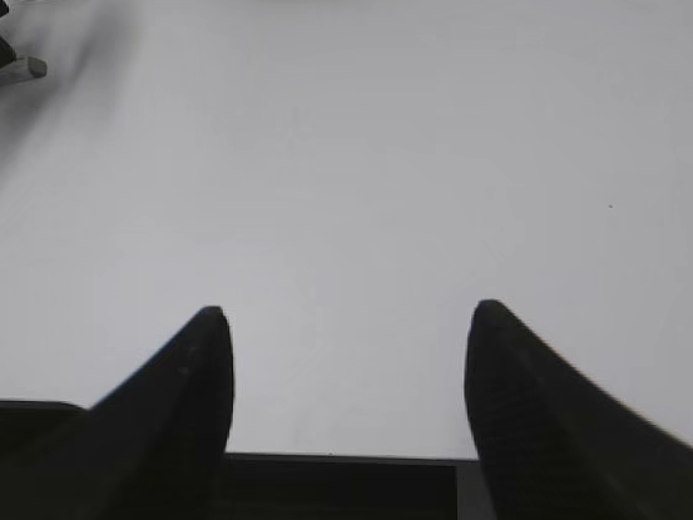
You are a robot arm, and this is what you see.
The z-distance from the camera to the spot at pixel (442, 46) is 46.5 cm.
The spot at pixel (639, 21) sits 46.6 cm from the camera.
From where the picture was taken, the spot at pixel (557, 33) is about 46.5 cm away.
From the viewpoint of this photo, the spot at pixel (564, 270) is 36.9 cm away.
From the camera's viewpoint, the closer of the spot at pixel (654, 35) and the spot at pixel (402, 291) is the spot at pixel (402, 291).
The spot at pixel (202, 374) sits 9.9 cm from the camera.
